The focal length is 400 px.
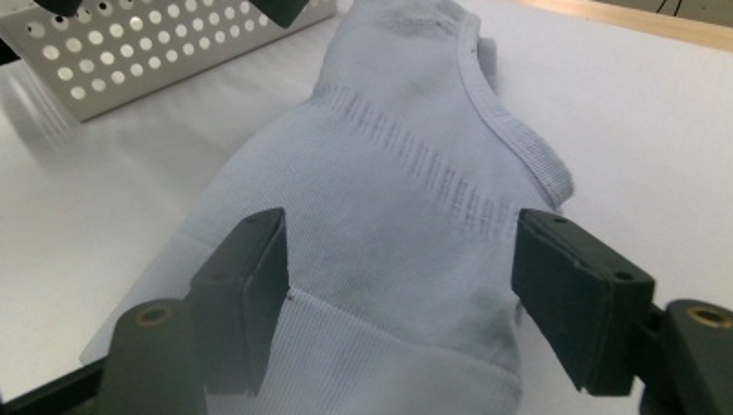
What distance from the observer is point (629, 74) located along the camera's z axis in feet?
0.954

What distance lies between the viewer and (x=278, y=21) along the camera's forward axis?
0.646ft

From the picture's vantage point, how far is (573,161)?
0.233 metres

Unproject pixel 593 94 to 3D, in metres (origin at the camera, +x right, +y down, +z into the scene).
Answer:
(0.159, -0.079, 0.277)

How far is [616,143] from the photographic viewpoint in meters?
0.240

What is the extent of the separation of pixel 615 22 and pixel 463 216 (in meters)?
0.372

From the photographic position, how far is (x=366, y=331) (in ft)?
0.442

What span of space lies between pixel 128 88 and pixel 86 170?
0.085m

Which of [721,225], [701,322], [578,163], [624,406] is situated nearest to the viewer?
[701,322]

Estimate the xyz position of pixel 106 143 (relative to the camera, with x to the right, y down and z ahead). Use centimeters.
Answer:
(-18.9, -4.7, 28.7)

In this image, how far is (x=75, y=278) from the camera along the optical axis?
205 mm

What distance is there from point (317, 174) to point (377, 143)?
1.13 inches

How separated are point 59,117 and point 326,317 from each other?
1.045 ft

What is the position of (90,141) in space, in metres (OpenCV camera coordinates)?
(-0.204, -0.049, 0.291)

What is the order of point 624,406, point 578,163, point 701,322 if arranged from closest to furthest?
1. point 701,322
2. point 624,406
3. point 578,163

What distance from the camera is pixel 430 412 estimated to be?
11.8 cm

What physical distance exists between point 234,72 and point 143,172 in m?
0.132

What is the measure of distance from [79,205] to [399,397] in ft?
0.758

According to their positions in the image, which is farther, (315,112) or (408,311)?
(315,112)

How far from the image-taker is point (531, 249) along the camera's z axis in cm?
9.0

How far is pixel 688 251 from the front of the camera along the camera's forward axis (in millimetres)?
185

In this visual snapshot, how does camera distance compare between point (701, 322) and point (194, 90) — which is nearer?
point (701, 322)

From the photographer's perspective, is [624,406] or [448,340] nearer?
[448,340]
